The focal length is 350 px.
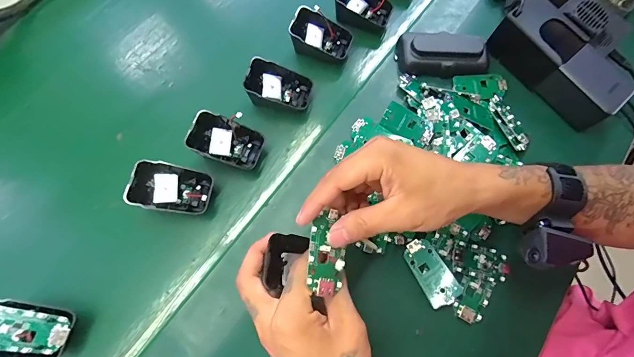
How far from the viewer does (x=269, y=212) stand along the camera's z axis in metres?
0.352

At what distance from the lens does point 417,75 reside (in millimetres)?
396

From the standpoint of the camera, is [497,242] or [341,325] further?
[497,242]

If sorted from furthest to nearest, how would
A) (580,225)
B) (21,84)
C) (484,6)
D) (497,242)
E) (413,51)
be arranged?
(21,84) → (484,6) → (413,51) → (497,242) → (580,225)

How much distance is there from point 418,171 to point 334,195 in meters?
0.062

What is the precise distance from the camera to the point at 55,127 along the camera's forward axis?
0.494 metres

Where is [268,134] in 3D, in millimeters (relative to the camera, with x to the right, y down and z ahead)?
(-51, -49, 399)

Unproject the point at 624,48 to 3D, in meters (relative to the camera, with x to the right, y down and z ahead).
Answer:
(0.366, -0.154, 0.373)

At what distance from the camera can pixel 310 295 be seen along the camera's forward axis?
252 millimetres

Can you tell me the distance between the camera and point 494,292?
0.324 metres

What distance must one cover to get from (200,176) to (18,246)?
21.1 centimetres

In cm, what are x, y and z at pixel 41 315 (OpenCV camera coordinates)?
(-23.0, 11.5, 32.5)

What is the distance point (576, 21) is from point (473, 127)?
0.589 ft

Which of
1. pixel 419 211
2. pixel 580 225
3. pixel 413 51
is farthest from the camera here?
pixel 413 51

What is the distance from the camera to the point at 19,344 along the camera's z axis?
0.315 meters

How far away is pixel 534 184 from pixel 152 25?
460mm

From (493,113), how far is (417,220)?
20.3cm

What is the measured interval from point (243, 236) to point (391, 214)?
16.2 cm

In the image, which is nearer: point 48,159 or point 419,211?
point 419,211

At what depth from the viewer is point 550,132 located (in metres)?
0.384

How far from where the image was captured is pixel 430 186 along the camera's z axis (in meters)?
0.240

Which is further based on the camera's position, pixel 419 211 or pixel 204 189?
pixel 204 189

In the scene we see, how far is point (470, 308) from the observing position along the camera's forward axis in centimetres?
32.1
